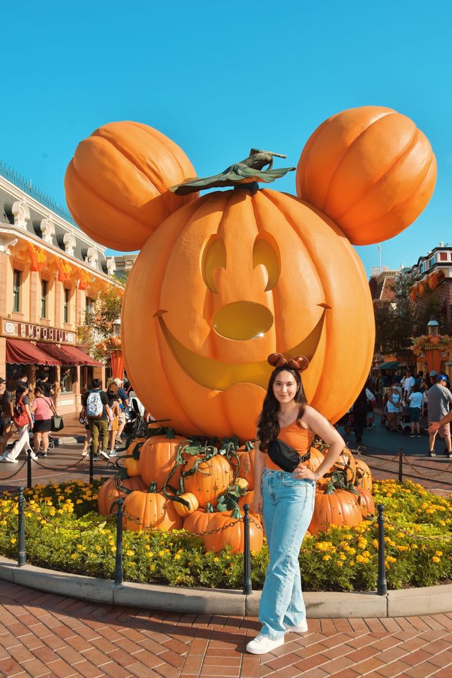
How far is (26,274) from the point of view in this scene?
22.9 meters

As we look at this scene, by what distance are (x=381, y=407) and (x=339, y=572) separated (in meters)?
22.6

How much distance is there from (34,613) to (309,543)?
1.99 m

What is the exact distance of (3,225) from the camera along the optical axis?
2041cm

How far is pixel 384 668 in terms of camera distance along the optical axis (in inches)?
115

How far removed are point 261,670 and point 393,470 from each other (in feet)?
21.3

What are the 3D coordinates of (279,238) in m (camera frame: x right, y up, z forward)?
(0.45, 0.85, 4.67)

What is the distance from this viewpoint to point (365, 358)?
16.9ft

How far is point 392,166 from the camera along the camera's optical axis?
15.9 ft

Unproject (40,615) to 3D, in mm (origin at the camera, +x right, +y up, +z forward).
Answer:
(-1236, -1842, 3664)

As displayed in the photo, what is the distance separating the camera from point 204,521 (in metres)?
4.38

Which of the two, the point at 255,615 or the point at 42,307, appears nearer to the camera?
the point at 255,615

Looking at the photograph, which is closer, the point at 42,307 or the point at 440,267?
the point at 42,307

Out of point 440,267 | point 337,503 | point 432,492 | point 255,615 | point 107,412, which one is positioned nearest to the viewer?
point 255,615

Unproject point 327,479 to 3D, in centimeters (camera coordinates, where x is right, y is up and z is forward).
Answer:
(89, -123, 482)

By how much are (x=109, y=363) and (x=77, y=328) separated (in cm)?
250

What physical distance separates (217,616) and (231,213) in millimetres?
3165

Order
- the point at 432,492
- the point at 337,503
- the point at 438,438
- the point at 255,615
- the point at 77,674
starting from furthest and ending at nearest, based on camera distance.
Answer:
1. the point at 438,438
2. the point at 432,492
3. the point at 337,503
4. the point at 255,615
5. the point at 77,674

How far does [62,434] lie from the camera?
14.8m

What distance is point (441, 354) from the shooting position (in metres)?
19.0

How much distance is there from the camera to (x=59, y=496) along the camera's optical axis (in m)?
5.86

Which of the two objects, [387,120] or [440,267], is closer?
[387,120]

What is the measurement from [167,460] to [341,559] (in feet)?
5.60
